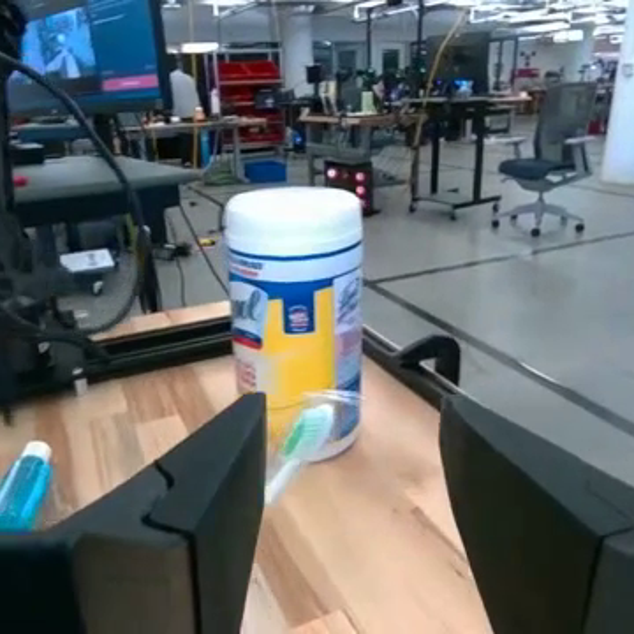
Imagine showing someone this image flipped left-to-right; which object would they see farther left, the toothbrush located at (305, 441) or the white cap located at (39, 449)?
the toothbrush

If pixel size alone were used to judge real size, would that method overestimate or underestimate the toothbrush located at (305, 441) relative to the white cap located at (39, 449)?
overestimate

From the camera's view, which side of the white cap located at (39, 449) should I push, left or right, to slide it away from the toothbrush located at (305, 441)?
right

